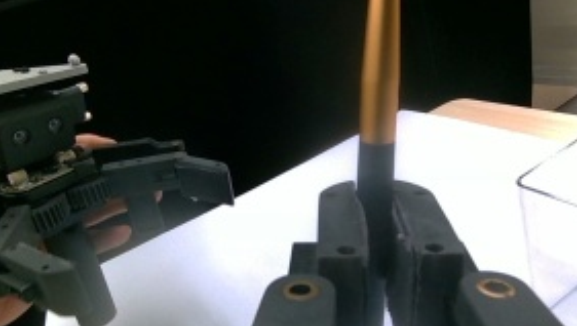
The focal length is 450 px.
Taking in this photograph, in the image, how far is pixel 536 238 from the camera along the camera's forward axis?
21.5 cm

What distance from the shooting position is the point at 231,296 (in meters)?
0.378

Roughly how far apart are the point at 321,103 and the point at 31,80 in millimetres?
879

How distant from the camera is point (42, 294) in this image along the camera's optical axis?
181 mm

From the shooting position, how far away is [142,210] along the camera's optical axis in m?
0.288

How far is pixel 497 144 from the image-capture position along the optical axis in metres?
0.452

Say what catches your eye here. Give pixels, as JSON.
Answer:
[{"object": "pen", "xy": [376, 60]}]

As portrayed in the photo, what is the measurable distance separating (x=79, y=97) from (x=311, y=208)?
25.9 cm

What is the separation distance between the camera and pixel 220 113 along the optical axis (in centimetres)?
101.2

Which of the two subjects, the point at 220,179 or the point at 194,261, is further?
the point at 194,261

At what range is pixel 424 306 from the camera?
7.7 centimetres

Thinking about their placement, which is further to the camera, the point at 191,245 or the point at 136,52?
the point at 136,52

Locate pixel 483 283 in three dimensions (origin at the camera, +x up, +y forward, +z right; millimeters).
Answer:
(-19, 68, 31)

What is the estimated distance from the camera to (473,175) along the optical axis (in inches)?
16.38

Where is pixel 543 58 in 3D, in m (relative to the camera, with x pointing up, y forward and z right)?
(0.377, 1.537, 0.913)

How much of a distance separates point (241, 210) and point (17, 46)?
24.75 inches

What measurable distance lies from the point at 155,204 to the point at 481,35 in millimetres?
1141

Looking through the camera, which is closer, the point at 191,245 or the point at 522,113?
the point at 191,245
